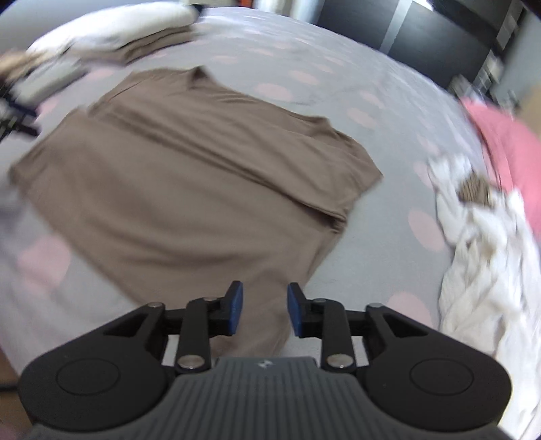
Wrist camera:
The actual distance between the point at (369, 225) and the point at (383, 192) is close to 0.078 metres.
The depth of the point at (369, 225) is 0.287 metres.
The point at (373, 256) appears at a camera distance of 0.262 metres.
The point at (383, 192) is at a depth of 0.331 metres.
